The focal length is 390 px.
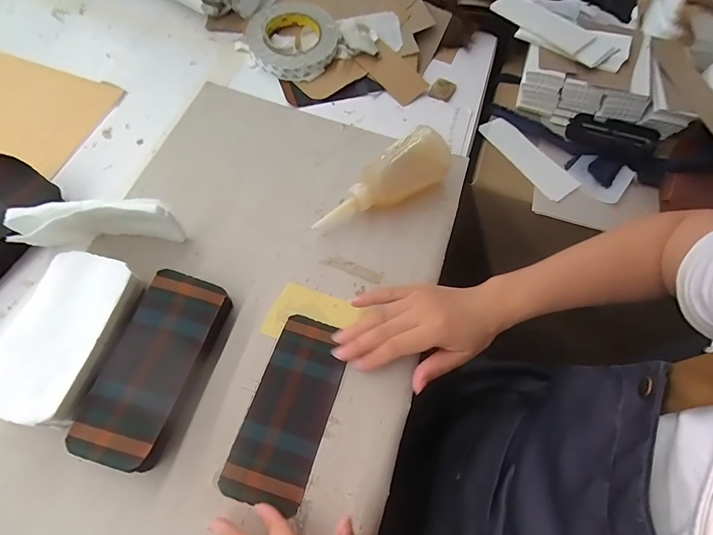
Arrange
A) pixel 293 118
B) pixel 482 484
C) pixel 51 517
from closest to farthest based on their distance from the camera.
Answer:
1. pixel 51 517
2. pixel 482 484
3. pixel 293 118

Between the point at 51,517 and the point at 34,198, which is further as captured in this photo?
the point at 34,198

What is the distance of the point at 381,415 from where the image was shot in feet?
1.17

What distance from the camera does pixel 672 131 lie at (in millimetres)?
549

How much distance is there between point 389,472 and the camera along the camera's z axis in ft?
1.11

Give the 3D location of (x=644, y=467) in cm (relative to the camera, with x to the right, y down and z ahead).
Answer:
(16.4, 11.4, 22.0)

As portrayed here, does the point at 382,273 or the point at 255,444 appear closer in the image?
the point at 255,444

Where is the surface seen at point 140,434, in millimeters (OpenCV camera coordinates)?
(-177, 136, 315)

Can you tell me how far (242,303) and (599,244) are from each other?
0.38m

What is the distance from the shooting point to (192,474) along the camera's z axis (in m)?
0.33

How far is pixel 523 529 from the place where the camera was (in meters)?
0.30

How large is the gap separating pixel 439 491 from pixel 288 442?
19.0cm

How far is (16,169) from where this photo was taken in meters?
0.39

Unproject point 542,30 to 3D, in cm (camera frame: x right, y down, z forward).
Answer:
(27.0, -34.5, 56.2)

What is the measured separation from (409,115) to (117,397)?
18.29 inches

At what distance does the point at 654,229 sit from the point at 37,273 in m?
0.64

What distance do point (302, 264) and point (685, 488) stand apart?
1.121 feet

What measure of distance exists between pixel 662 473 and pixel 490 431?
20.4cm

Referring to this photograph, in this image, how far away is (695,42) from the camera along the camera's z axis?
23.84 inches

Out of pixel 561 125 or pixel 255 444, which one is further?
pixel 561 125

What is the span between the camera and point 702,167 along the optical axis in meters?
0.52

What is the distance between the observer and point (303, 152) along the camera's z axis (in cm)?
49.1

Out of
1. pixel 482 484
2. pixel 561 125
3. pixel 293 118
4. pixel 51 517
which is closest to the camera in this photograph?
pixel 51 517
